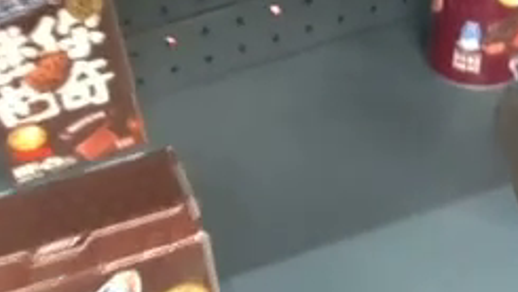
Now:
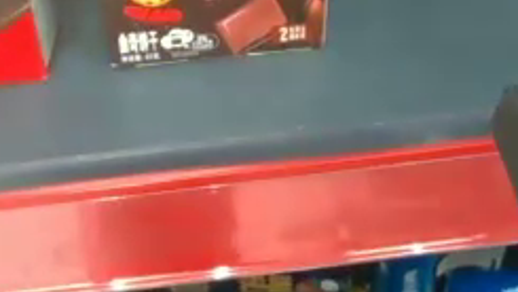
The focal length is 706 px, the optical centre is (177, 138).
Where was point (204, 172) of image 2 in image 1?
out of view
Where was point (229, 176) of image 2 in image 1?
out of view
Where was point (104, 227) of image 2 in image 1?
out of view
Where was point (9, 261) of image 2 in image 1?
out of view
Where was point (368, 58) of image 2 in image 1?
out of view
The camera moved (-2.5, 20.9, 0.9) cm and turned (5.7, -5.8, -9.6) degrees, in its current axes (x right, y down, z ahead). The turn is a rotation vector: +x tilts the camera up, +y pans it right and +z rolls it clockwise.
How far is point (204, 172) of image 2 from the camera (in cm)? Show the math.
In image 1: out of view, so can't triangulate
Depth by eye ≈ 24.8 cm
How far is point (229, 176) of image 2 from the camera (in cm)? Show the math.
In image 1: out of view, so can't triangulate
Depth by eye ≈ 24.8 cm
